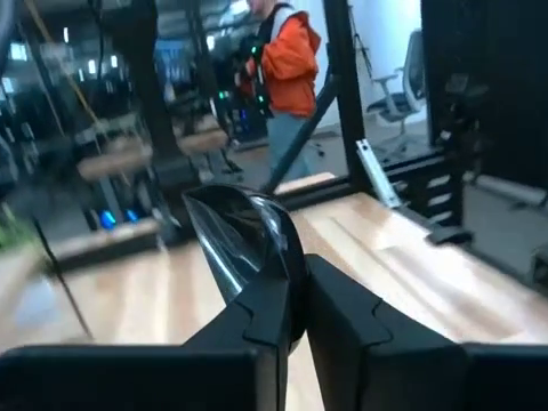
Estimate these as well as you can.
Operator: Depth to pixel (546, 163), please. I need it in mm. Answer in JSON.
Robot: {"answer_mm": 2290}
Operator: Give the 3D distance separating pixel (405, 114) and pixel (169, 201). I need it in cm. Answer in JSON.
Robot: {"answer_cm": 336.2}
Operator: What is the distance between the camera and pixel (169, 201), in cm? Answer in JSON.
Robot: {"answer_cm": 67.7}
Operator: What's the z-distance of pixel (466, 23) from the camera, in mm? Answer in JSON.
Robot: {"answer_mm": 2528}
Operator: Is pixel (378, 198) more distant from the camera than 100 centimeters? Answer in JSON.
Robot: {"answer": false}
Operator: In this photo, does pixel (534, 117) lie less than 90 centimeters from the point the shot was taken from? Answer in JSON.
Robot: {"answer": false}
